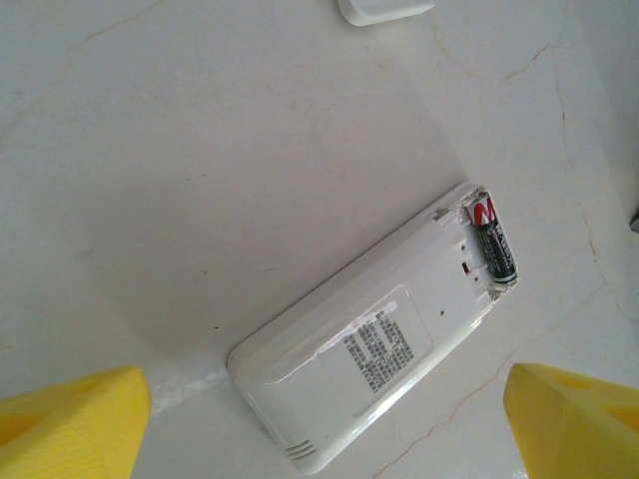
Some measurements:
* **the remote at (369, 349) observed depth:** 14.0 cm
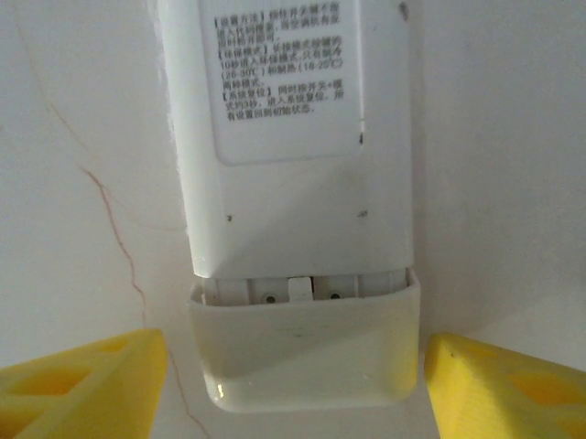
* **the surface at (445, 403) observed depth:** 8.3 cm
